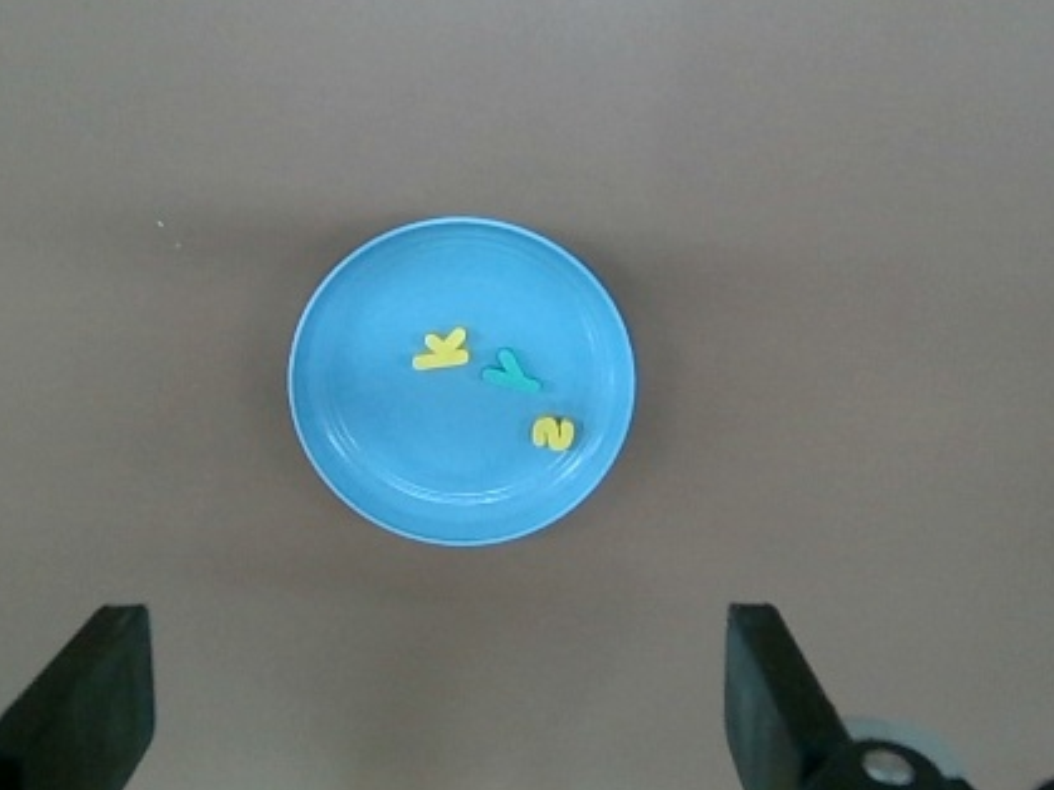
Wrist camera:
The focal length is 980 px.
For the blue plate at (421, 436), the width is 196mm.
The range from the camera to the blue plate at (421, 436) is 583mm.
